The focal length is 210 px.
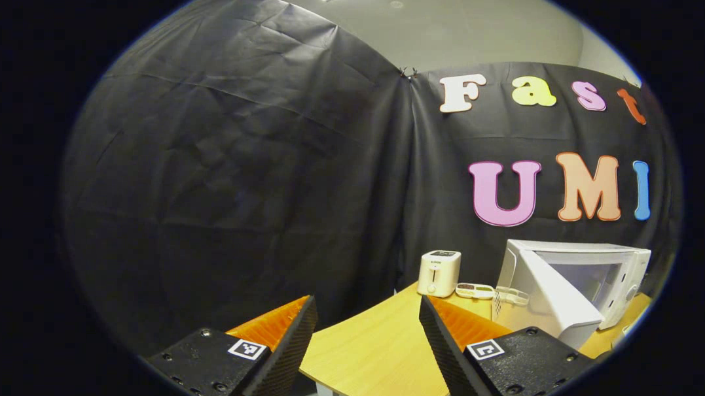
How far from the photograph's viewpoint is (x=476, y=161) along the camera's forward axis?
78.6 cm

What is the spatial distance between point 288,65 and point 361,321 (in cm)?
84.8

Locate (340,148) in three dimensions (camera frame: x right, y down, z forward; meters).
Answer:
(-0.040, -0.186, 0.675)

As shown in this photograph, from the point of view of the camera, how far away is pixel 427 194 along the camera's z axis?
36.35 inches

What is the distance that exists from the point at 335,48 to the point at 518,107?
0.859m

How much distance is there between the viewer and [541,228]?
0.546m

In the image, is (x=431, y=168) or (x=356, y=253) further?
(x=431, y=168)

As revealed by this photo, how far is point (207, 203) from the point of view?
377 millimetres

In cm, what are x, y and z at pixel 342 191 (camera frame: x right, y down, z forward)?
(-3.2, -2.3, 67.1)

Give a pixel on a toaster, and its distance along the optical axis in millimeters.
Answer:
(438, 273), 602 millimeters

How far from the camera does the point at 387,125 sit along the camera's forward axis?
89.2 centimetres

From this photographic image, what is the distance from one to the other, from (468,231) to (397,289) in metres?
0.464

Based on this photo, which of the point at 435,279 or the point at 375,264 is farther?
the point at 375,264

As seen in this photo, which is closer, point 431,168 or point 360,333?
point 360,333

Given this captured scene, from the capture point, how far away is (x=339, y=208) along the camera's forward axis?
25.81 inches

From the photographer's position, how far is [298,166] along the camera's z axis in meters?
0.557

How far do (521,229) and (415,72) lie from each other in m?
1.215

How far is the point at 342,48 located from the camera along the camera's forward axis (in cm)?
68.4
